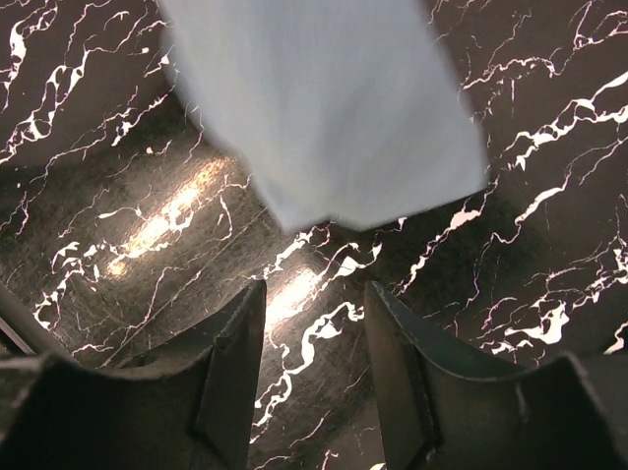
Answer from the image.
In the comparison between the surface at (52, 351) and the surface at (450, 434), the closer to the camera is the surface at (450, 434).
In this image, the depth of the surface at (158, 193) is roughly 36 centimetres.
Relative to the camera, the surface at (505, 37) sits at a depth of 33 centimetres.
